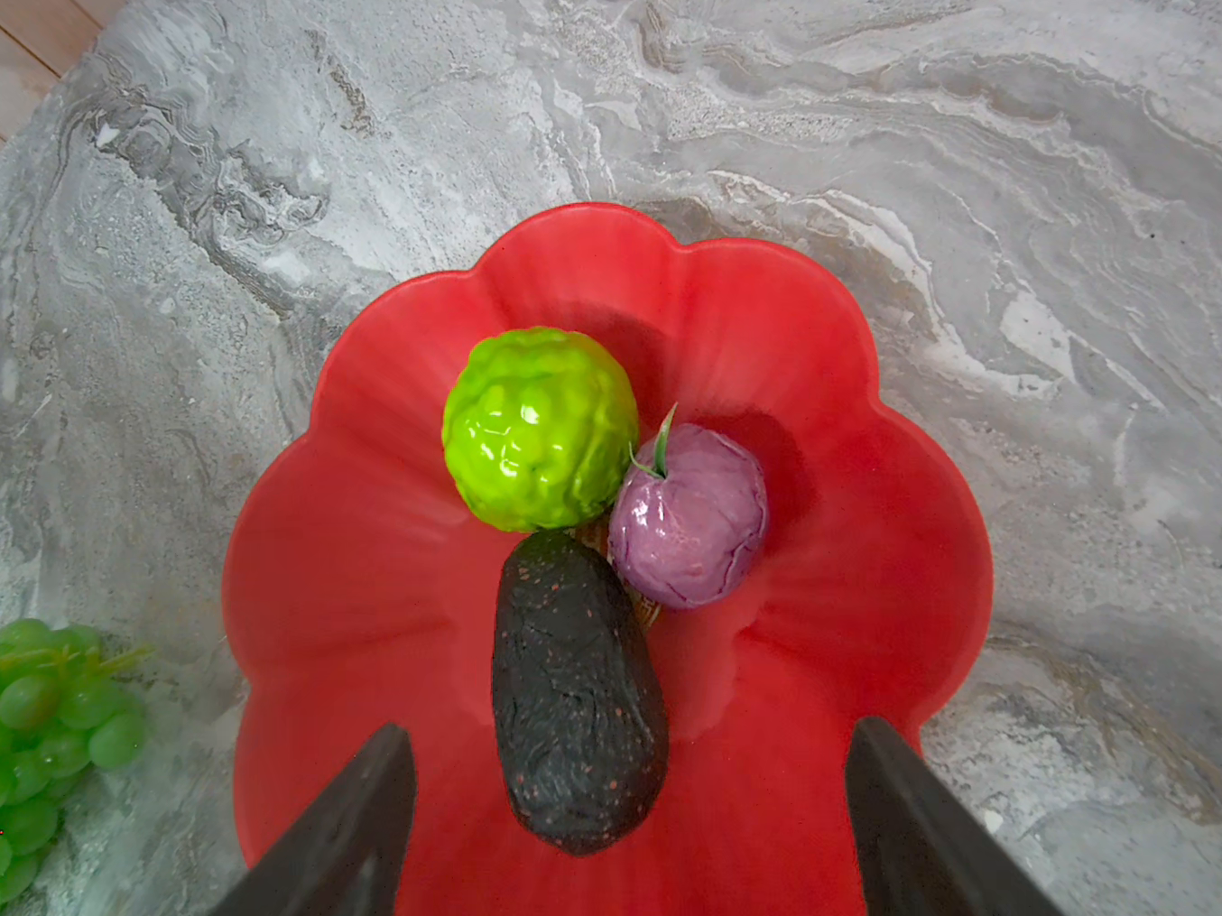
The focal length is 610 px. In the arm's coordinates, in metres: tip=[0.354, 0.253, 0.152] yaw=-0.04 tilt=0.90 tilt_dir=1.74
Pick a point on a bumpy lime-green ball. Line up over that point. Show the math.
Bumpy lime-green ball: pixel (539, 428)
Spot straight below the gripper: (710, 718)
Offset right in the picture ≈ -0.042 m
Offset up in the picture ≈ 0.080 m
Picture right, in the arm's axes = (cos(yaw), sin(yaw)) = (cos(-0.04), sin(-0.04)) = (0.999, -0.040)
Picture up, in the arm's axes = (-sin(yaw), cos(yaw)) = (0.040, 0.999)
Move = offset right * picture right + offset up * picture up = -0.042 * (0.999, -0.040) + 0.080 * (0.040, 0.999) = (-0.039, 0.082) m
New position = tip + move = (0.354, 0.253) + (-0.039, 0.082) = (0.315, 0.335) m
Length of the move = sqrt((-0.039)^2 + 0.082^2) = 0.091 m
Lined up already (within 0.02 m)? 0.091 >= 0.02, so no
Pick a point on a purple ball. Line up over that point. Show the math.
Purple ball: pixel (689, 516)
Spot straight below the gripper: (710, 718)
Offset right in the picture ≈ 0.003 m
Offset up in the picture ≈ 0.054 m
Picture right, in the arm's axes = (cos(yaw), sin(yaw)) = (cos(-0.04), sin(-0.04)) = (0.999, -0.040)
Picture up, in the arm's axes = (-sin(yaw), cos(yaw)) = (0.040, 0.999)
Move = offset right * picture right + offset up * picture up = 0.003 * (0.999, -0.040) + 0.054 * (0.040, 0.999) = (0.005, 0.054) m
New position = tip + move = (0.354, 0.253) + (0.005, 0.054) = (0.359, 0.307) m
Length of the move = sqrt(0.005^2 + 0.054^2) = 0.054 m
Lined up already (within 0.02 m)? 0.054 >= 0.02, so no
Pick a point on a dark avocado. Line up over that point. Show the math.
Dark avocado: pixel (577, 694)
Spot straight below the gripper: (710, 718)
Offset right in the picture ≈ -0.032 m
Offset up in the picture ≈ 0.008 m
Picture right, in the arm's axes = (cos(yaw), sin(yaw)) = (cos(-0.04), sin(-0.04)) = (0.999, -0.040)
Picture up, in the arm's axes = (-sin(yaw), cos(yaw)) = (0.040, 0.999)
Move = offset right * picture right + offset up * picture up = -0.032 * (0.999, -0.040) + 0.008 * (0.040, 0.999) = (-0.032, 0.009) m
New position = tip + move = (0.354, 0.253) + (-0.032, 0.009) = (0.322, 0.262) m
Length of the move = sqrt((-0.032)^2 + 0.009^2) = 0.033 m
Lined up already (within 0.02 m)? 0.033 >= 0.02, so no
